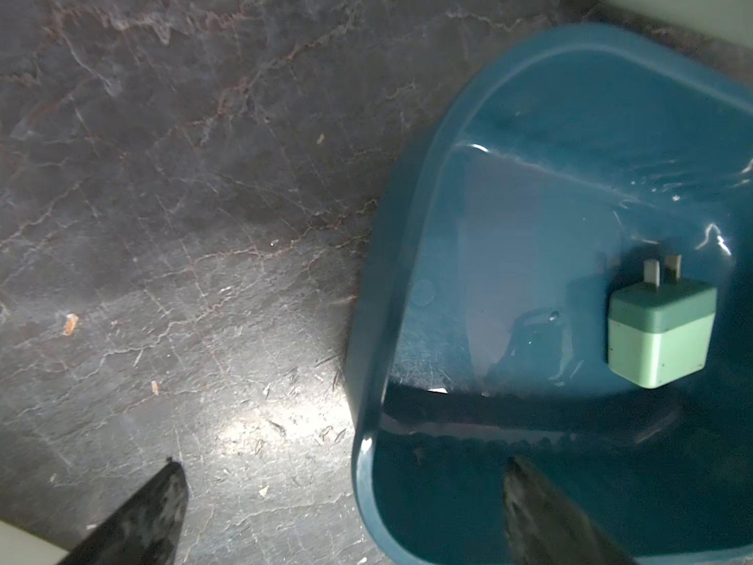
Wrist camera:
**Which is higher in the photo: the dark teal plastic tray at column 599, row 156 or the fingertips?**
the dark teal plastic tray at column 599, row 156

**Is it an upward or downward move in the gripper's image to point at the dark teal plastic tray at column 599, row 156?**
up

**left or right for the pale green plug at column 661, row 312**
right

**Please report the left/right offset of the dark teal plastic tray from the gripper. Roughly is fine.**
12 cm to the right

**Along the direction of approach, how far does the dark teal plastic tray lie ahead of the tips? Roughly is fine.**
10 cm

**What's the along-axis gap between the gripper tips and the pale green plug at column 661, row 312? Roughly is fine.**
9 cm

